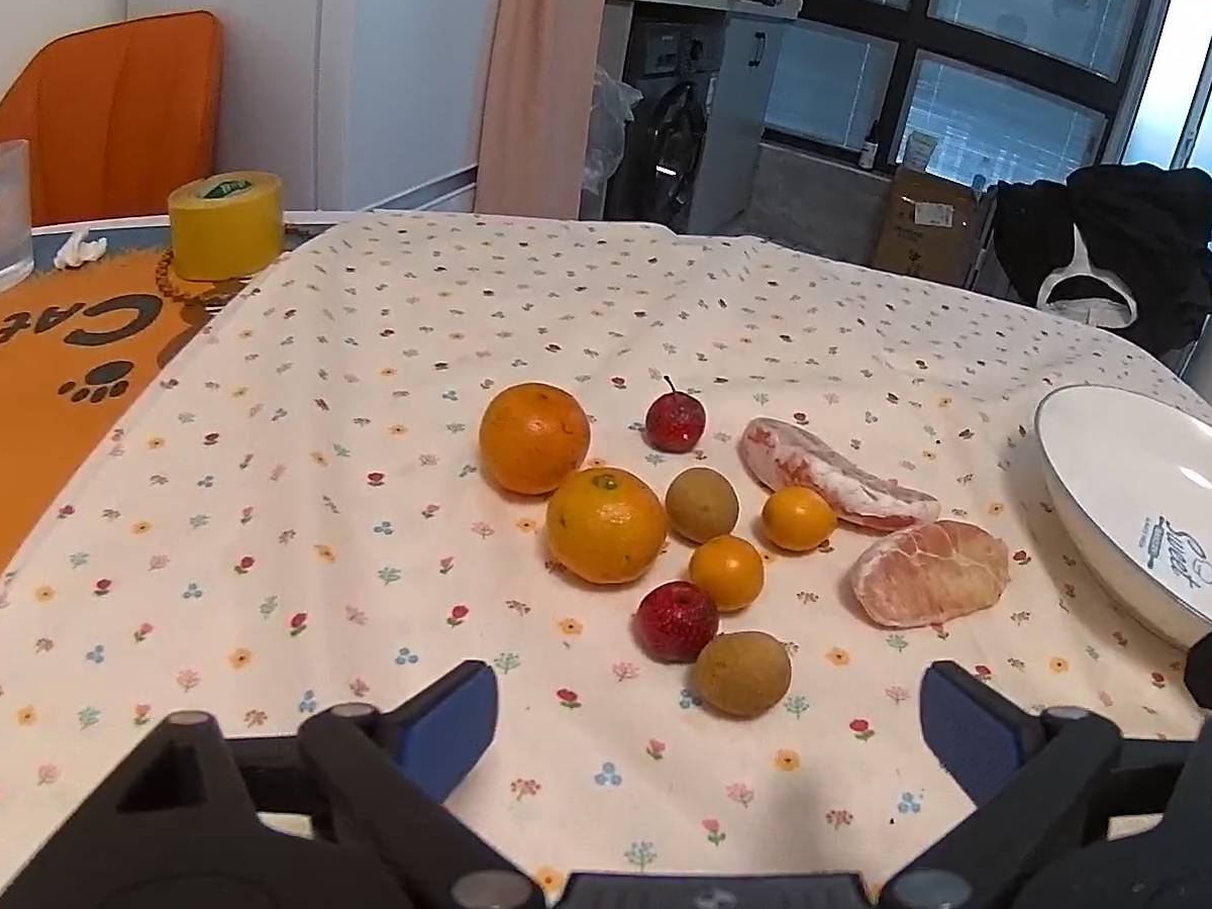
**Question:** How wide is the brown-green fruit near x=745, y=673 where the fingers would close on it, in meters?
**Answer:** It's about 0.029 m across.

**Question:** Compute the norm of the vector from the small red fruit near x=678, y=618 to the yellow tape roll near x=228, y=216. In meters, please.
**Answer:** Around 0.375 m, point to point.

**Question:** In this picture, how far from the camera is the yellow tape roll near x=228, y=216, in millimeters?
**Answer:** 363 mm.

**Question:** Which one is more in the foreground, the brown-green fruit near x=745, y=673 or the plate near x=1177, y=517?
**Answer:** Pretty sure it's the brown-green fruit.

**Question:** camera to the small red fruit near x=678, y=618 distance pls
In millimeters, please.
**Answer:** 225 mm.

